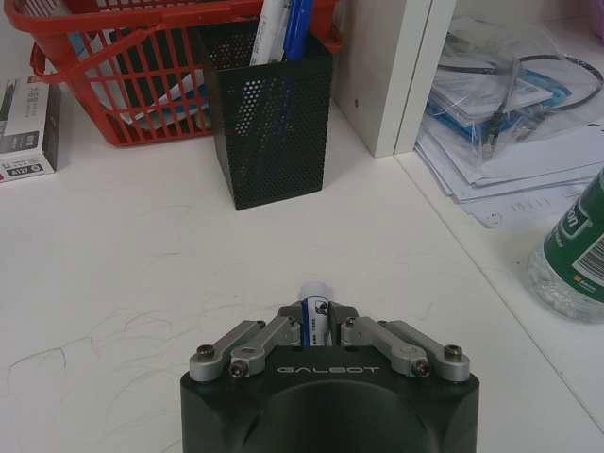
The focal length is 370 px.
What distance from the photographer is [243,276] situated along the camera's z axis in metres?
0.245

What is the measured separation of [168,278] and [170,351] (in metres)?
0.051

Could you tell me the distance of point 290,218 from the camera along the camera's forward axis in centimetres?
28.0

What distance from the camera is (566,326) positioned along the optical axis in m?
0.224

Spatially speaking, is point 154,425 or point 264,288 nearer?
point 154,425

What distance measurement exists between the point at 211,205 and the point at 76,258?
10.0cm

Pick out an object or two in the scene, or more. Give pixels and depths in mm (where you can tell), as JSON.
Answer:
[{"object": "water bottle", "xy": [575, 251]}, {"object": "pen cup", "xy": [272, 119], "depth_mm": 237}, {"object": "basket", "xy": [123, 67], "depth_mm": 269}]

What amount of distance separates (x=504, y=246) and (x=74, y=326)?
29.0 cm

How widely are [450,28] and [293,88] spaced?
1.183 ft

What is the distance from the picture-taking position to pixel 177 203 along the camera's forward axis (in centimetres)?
28.9

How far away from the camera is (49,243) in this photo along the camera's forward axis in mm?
261

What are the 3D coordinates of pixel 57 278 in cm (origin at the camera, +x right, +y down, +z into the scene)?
(-15.9, 3.2, 24.1)

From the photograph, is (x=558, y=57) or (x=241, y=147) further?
(x=558, y=57)

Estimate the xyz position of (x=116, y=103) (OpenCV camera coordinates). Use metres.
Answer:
(-0.146, -0.102, 0.294)

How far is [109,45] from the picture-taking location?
247 mm

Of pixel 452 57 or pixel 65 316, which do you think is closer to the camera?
pixel 65 316

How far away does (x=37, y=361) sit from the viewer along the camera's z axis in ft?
0.672

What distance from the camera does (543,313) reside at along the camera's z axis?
0.229 m
